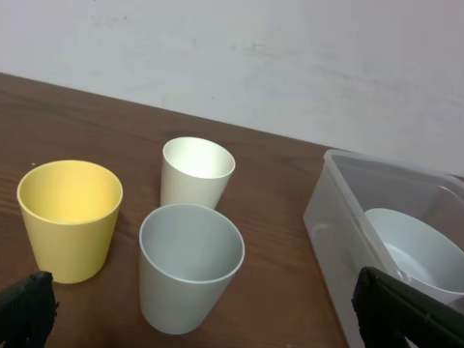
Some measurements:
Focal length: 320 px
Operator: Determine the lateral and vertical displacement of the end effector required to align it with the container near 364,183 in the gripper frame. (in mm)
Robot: Move the gripper 204 mm to the right and 105 mm down.
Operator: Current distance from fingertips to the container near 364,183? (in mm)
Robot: Distance is 353 mm.
